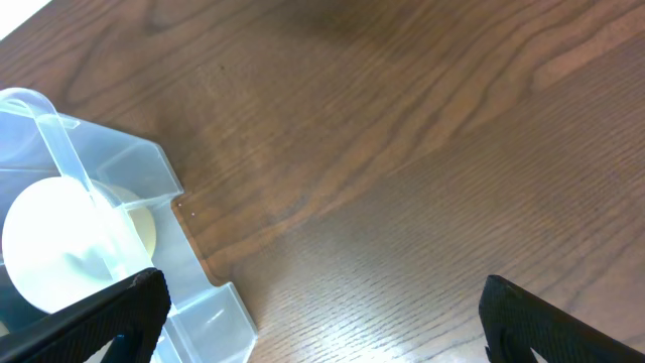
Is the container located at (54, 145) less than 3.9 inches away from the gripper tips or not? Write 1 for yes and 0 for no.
0
